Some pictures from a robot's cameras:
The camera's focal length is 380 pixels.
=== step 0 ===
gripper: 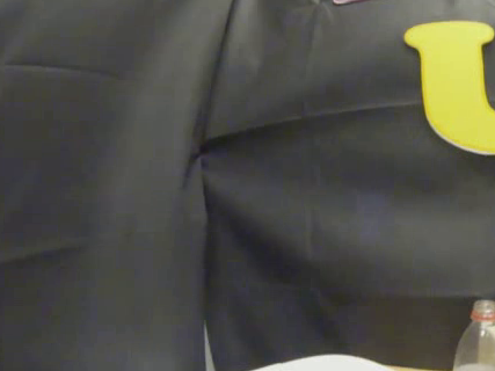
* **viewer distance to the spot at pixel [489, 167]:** 21.1 in
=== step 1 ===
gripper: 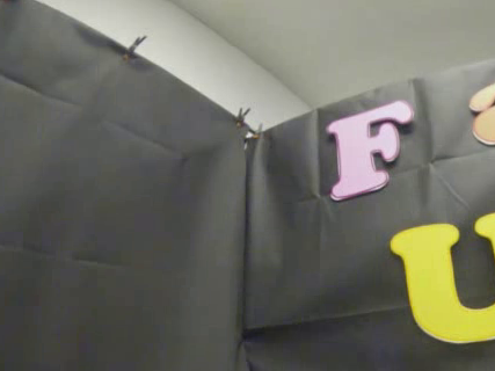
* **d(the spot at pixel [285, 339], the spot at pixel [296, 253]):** 11.1 in
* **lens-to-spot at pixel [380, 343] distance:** 30.1 in
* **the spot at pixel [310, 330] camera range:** 35.5 in
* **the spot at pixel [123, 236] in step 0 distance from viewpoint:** 29.6 in
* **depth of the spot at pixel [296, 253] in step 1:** 41.8 in
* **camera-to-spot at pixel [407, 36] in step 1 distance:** 86.6 in
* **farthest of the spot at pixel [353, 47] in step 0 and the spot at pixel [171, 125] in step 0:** the spot at pixel [171, 125] in step 0
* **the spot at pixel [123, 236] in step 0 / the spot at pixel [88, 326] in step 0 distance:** 8.3 in
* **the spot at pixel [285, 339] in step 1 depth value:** 37.1 in
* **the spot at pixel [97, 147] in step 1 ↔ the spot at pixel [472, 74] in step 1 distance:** 43.6 in
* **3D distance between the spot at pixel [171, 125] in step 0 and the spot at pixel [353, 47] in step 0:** 17.4 in
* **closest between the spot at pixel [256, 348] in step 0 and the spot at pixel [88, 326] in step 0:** the spot at pixel [88, 326] in step 0
